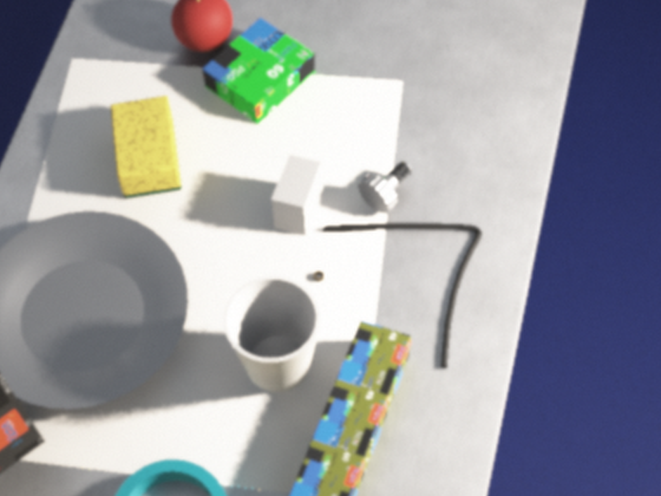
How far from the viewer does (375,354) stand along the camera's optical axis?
3.176ft

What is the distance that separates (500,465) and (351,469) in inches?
39.98

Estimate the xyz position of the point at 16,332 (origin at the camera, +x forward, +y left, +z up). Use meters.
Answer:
(1.021, 0.282, -0.075)

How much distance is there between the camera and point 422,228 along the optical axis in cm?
107.1

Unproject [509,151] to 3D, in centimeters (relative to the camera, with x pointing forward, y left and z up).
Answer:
(111.6, -16.8, 9.0)

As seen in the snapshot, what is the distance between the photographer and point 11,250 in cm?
104.9

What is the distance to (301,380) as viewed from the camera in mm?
994

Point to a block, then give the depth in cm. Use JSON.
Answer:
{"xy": [297, 195], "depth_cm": 103.7}

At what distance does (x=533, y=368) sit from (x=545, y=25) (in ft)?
2.936

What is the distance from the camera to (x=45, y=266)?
41.52 inches

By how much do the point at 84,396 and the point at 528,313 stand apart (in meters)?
1.183

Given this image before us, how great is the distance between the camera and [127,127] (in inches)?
42.98

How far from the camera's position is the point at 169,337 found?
1002 millimetres

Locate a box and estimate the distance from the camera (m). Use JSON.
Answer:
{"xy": [259, 70], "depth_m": 1.135}

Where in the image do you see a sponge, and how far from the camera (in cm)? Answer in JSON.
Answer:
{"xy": [144, 148], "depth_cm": 107.9}

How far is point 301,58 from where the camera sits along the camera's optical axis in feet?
3.744
